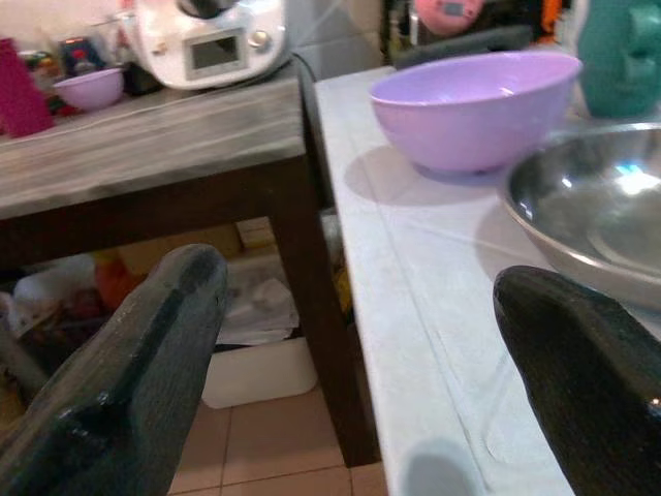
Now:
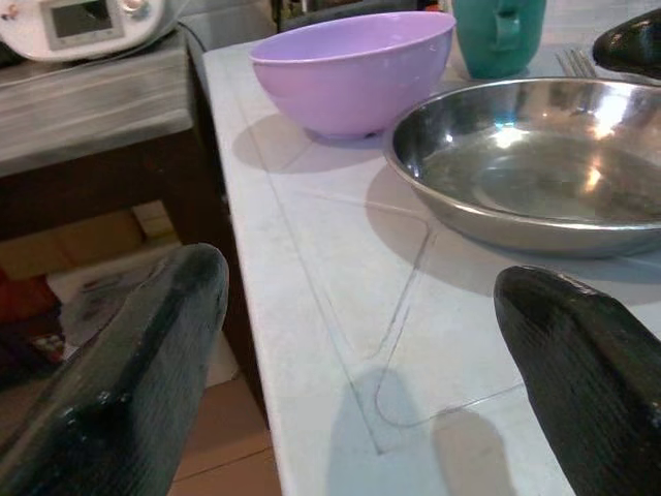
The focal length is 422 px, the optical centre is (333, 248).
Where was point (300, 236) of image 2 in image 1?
[409, 269]
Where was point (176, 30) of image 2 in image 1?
[290, 60]
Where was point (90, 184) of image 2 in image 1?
[211, 200]
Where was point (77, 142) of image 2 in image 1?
[206, 162]
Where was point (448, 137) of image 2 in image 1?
[566, 182]
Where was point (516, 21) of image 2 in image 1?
[651, 62]
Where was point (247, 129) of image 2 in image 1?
[357, 159]
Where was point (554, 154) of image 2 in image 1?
out of view
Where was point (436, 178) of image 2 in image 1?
[550, 223]
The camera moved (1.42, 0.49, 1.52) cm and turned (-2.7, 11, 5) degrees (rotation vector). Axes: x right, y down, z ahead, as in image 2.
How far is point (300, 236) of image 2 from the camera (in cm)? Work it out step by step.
In image 1: (409, 269)
Lens distortion: small
Without the rotation = (409, 269) rotated by (2.7, -11, -5) degrees = (328, 246)
Parallax in x = 328 - 300 = 28 px
Pixels from centre = 328 - 333 = -5 px
Depth = (focal length × move right - pixels from centre × move ahead) / parallax = (422 × 1.42 - (-5) × 1.52) / 28 = (599.24 - (-7.6)) / 28 = 606.84 / 28 = 21.7 cm
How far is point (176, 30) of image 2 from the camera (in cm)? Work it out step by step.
In image 1: (290, 60)
Lens distortion: small
Without the rotation = (290, 60) rotated by (2.7, -11, -5) degrees = (185, 35)
Parallax in x = 185 - 176 = 9 px, too small to triangulate
Depth by eye ≈ 81.6 cm
